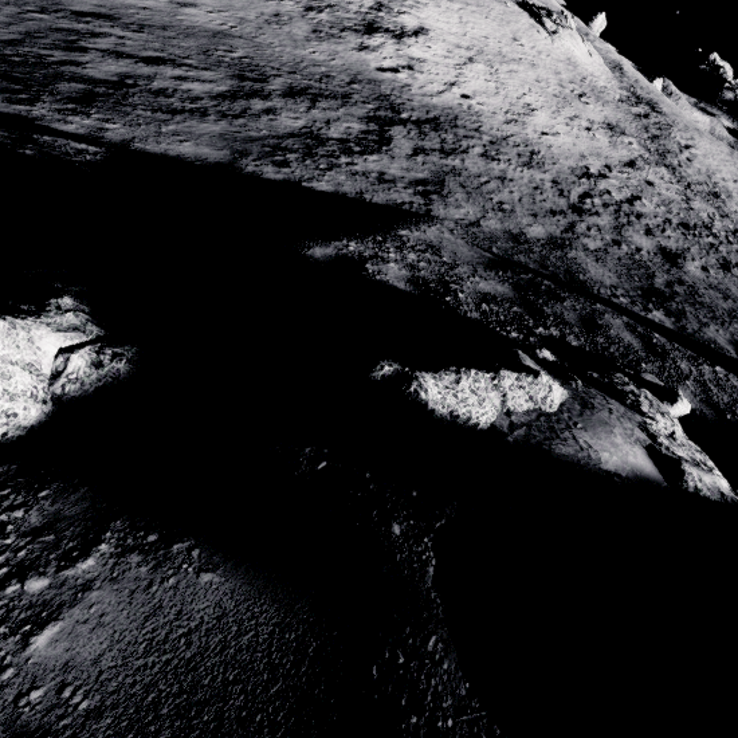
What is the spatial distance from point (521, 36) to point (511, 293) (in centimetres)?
3193

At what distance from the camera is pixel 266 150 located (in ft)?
29.5

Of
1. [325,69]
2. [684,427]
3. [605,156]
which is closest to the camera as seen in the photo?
[684,427]

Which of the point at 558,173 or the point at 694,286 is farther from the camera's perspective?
the point at 558,173

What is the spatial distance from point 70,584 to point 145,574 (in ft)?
0.65

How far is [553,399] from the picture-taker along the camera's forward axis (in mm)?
2449

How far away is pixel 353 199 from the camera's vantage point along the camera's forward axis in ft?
28.1

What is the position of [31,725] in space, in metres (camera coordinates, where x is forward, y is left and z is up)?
(1.02, 0.78, -0.83)

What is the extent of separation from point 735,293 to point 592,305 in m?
7.80

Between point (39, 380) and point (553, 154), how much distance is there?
65.3 ft

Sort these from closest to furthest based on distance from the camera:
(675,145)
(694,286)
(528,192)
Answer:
(694,286)
(528,192)
(675,145)

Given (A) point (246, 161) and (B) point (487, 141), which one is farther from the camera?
(B) point (487, 141)

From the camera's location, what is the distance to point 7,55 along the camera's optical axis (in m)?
8.98

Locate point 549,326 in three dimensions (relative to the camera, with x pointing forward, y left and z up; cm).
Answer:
(586, -252, 58)

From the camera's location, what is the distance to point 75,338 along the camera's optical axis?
151 centimetres

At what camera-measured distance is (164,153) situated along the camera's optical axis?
24.6ft

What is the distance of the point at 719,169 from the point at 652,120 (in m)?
6.91

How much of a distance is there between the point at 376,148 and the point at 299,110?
7.39 feet

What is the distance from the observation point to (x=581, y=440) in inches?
91.7

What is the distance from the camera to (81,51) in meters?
10.1

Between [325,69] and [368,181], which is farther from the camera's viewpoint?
[325,69]

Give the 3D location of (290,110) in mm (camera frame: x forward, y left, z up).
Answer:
(11452, 2010, 6732)

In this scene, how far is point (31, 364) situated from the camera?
4.42 ft
